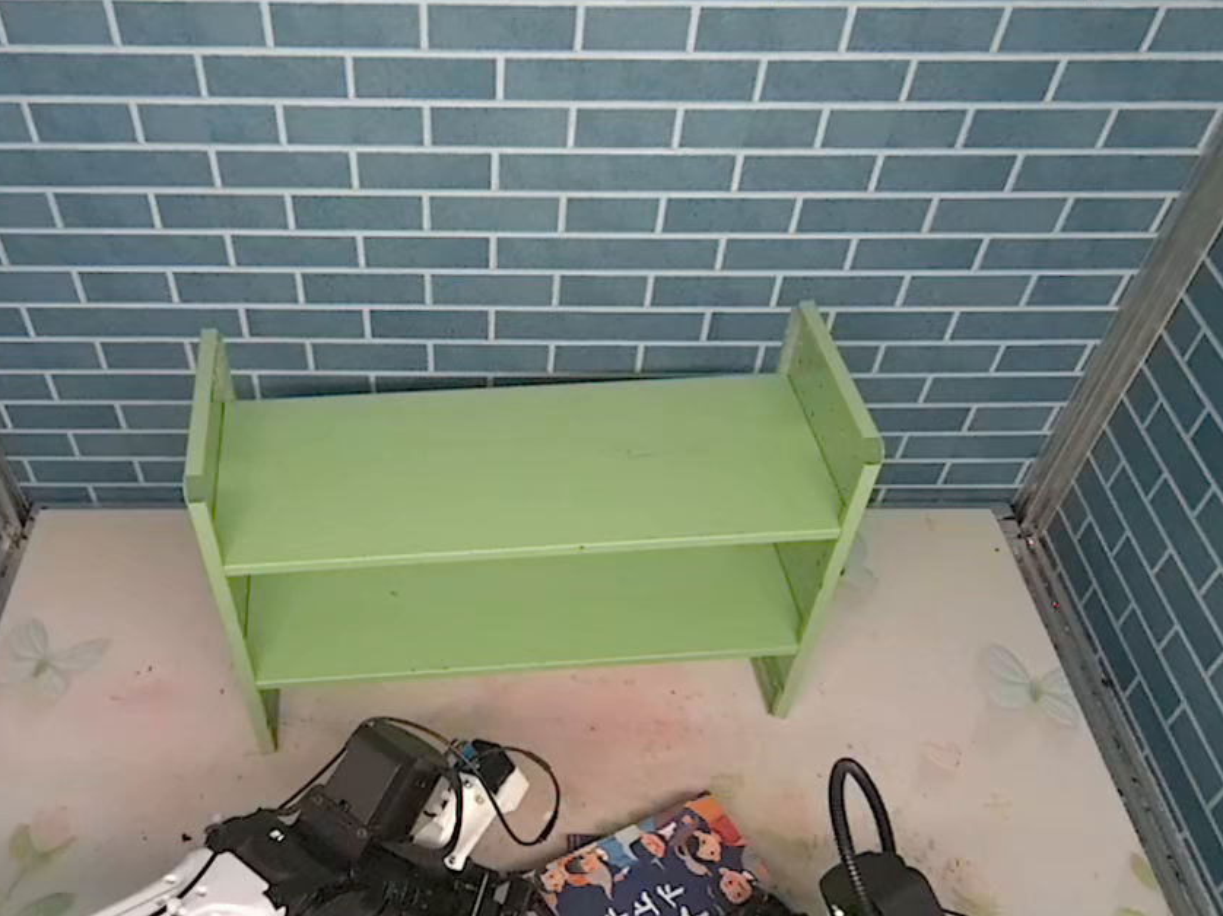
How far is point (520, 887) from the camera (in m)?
0.735
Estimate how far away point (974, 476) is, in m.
1.258
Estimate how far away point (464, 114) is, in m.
0.929
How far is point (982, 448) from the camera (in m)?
1.227
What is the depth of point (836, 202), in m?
1.000
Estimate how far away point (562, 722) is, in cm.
105.5
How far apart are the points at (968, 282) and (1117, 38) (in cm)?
23.4
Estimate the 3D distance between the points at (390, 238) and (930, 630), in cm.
70.6
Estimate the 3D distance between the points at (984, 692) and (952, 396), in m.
0.323
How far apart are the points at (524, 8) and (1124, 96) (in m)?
0.518
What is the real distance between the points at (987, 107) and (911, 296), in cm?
18.6
